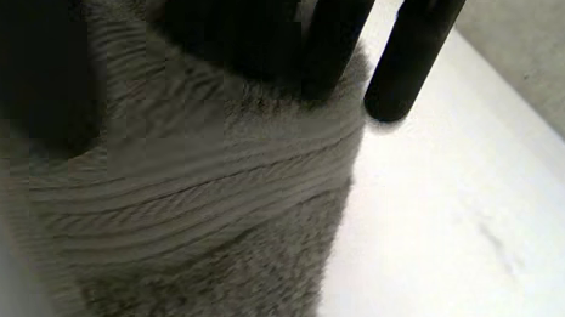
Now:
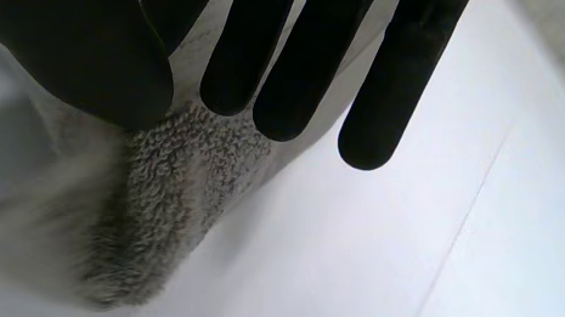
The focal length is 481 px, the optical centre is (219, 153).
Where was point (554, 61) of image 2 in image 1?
out of view
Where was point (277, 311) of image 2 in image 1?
out of view
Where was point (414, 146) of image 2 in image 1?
[554, 307]
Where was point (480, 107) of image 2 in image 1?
out of view
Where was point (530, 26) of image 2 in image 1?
out of view
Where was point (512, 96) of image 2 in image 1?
out of view
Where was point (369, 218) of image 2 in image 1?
out of view
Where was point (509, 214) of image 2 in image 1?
out of view
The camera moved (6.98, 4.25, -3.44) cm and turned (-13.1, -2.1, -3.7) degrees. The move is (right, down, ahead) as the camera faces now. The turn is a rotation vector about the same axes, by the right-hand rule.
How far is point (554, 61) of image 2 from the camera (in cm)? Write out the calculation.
In image 1: out of view, so can't triangulate
Depth by eye ≈ 57.7 cm
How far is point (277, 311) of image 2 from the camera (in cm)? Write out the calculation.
In image 1: out of view, so can't triangulate
Depth by eye ≈ 20.3 cm
